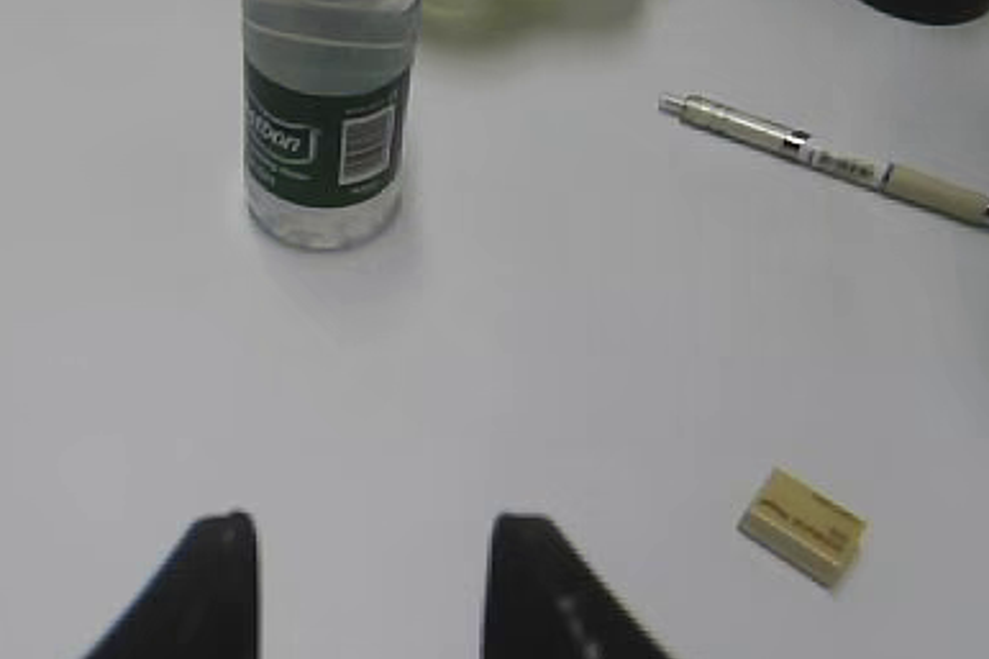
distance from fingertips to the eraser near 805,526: 0.31 metres
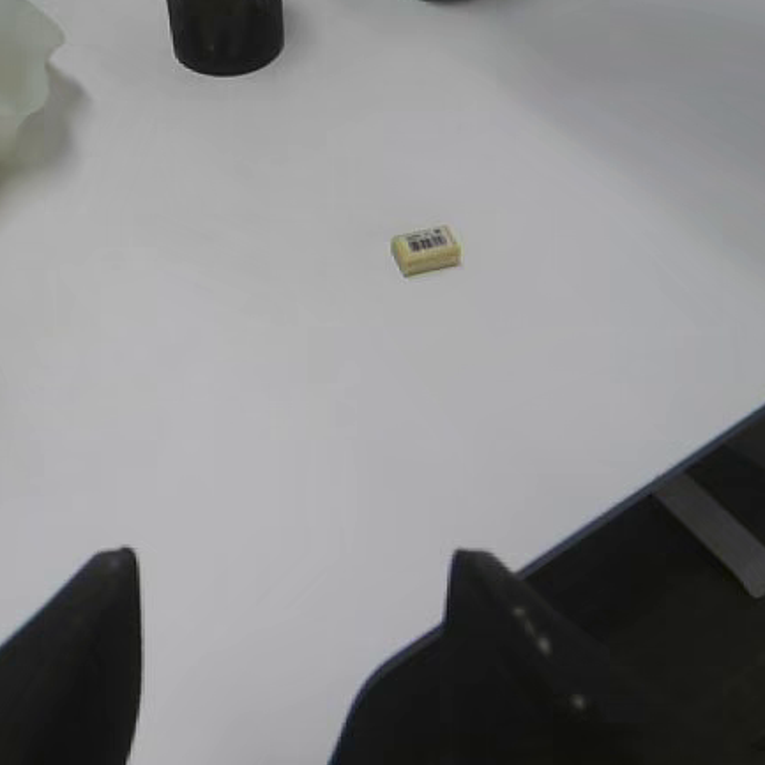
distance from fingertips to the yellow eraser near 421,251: 0.37 metres
